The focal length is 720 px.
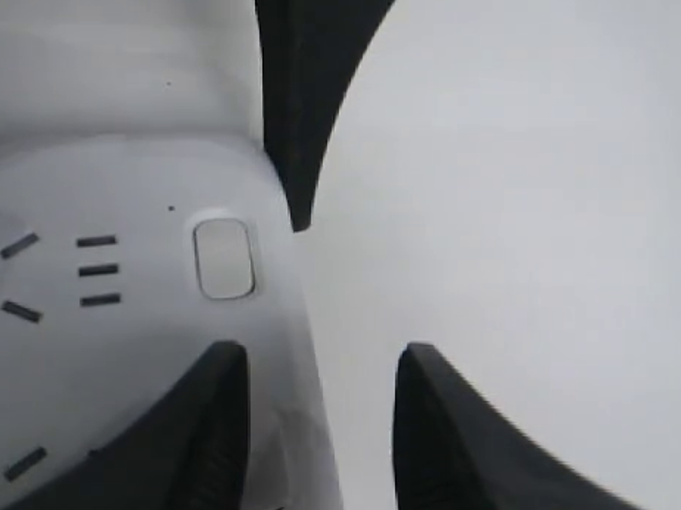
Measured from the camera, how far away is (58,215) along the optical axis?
0.141 meters

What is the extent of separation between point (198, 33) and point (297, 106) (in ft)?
0.238

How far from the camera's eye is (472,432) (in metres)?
0.088

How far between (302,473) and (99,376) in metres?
0.041

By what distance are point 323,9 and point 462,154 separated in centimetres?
8.7

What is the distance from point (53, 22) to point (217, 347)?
0.122 m

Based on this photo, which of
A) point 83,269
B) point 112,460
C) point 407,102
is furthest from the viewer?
point 407,102

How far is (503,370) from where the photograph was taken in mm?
184

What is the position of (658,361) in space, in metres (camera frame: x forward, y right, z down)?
(0.195, 0.083, 0.028)

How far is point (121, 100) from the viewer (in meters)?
0.187

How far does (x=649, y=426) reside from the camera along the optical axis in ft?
0.615

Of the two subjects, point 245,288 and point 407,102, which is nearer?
point 245,288

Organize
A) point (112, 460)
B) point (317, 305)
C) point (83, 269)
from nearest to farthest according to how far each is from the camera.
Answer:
point (112, 460) < point (83, 269) < point (317, 305)

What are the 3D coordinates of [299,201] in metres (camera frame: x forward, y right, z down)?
(0.164, -0.009, -0.012)

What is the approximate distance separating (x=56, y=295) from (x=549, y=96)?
15.4 cm

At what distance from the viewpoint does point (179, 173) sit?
0.151 m

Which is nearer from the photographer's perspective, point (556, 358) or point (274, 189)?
point (274, 189)

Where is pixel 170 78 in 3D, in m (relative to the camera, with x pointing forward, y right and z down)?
(0.192, -0.046, -0.047)

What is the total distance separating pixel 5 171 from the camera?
14.2 cm

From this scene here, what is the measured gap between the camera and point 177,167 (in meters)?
0.151

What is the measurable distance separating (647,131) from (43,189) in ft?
0.568

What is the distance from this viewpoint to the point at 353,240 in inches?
7.37

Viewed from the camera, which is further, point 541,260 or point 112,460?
point 541,260
